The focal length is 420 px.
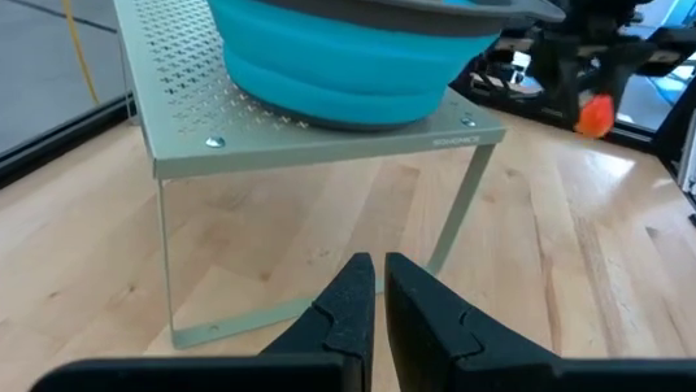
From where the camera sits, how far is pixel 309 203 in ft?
1.410

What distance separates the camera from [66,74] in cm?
235.7

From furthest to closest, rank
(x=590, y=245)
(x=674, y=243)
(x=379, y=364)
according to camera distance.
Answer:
(x=674, y=243) > (x=590, y=245) > (x=379, y=364)

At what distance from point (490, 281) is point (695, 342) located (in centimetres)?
18.5

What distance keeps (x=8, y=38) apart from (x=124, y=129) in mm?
2997

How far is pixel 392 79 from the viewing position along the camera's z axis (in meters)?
0.207

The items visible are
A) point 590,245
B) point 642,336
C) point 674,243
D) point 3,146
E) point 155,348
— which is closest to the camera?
point 155,348

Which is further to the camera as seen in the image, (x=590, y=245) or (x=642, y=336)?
(x=590, y=245)

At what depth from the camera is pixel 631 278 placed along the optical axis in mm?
434

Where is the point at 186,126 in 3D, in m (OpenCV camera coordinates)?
(-0.084, -0.036, 0.215)

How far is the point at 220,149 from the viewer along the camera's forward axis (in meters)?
0.204

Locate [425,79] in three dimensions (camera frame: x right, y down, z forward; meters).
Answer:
(0.039, -0.059, 0.215)

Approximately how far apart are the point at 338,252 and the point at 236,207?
109 millimetres

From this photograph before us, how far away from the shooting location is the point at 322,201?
0.436 meters

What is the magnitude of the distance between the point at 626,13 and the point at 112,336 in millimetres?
495

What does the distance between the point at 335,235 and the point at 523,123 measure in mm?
472

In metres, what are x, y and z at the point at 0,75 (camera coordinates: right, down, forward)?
(-1.876, -0.648, 2.190)

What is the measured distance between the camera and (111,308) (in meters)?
0.289

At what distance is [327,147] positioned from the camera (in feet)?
0.756

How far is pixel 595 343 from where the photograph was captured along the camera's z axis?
35.3cm

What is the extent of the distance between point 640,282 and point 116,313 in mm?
481

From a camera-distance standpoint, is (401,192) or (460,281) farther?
(401,192)

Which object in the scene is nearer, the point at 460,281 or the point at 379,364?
the point at 379,364
